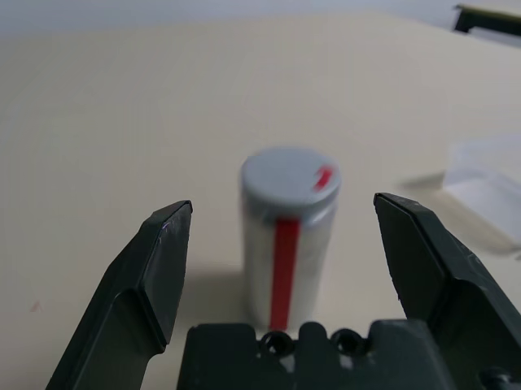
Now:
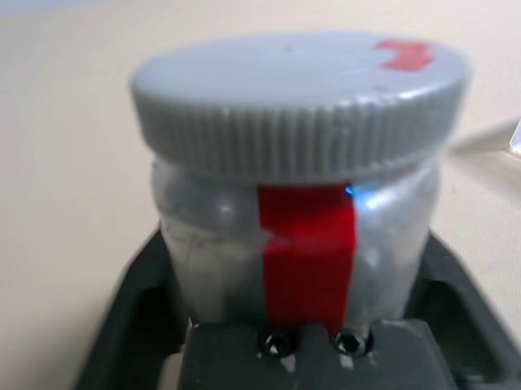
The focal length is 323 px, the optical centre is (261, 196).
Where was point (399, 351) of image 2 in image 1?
on the gripper
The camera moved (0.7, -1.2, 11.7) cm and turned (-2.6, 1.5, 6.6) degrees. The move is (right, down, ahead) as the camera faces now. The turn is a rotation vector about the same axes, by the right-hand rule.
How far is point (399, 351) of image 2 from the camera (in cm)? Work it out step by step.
In image 1: it moves with the camera, so can't triangulate
Estimated depth ≈ 5.8 cm
